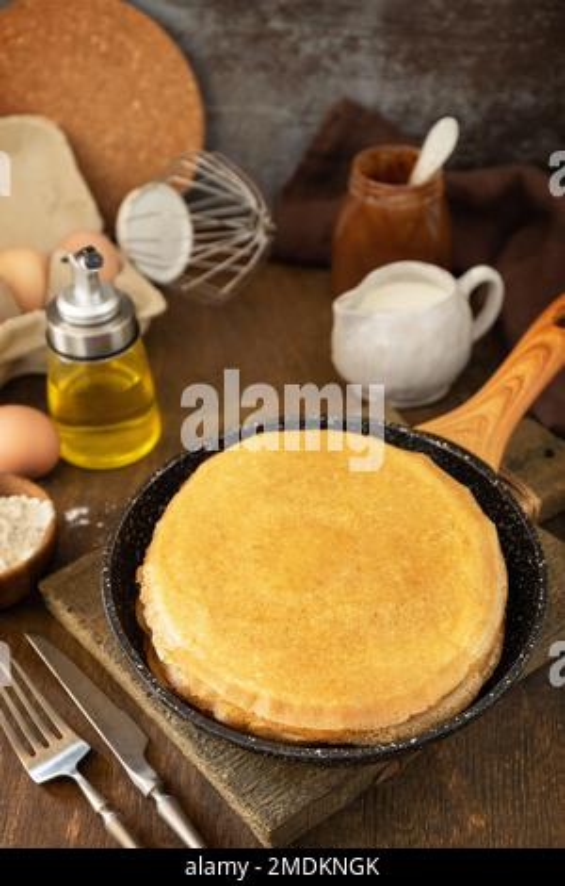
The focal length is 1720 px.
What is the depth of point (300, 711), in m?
0.832
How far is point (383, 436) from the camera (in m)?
0.968
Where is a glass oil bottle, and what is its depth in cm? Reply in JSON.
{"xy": [98, 372], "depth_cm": 105.9}
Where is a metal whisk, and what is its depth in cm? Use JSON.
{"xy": [204, 230], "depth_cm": 125.9}
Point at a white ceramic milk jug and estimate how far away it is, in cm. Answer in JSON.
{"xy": [411, 328], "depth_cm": 106.9}
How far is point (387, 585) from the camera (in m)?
0.869
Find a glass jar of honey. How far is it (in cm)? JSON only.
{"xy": [388, 217], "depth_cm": 112.5}
